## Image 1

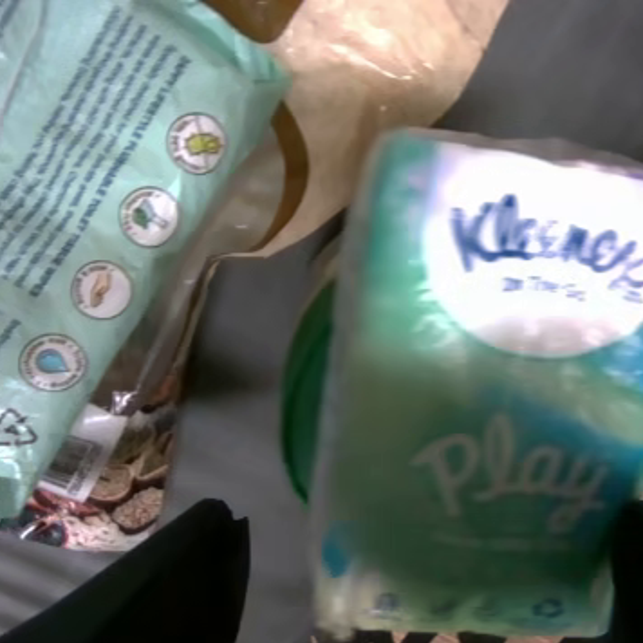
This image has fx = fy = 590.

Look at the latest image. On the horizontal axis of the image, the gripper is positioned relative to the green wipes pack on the right.
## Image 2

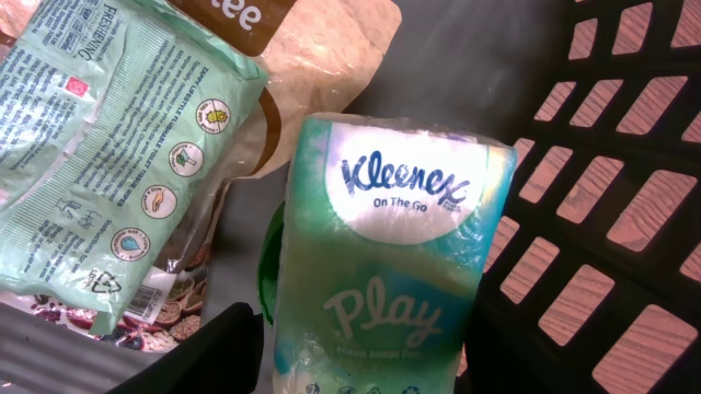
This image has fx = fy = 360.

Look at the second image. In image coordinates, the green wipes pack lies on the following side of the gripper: left.
